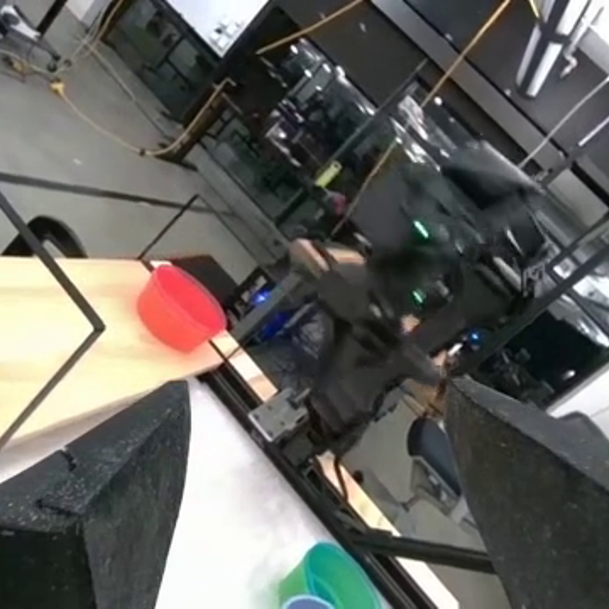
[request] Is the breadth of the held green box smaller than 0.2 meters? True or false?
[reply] no held green box in this image
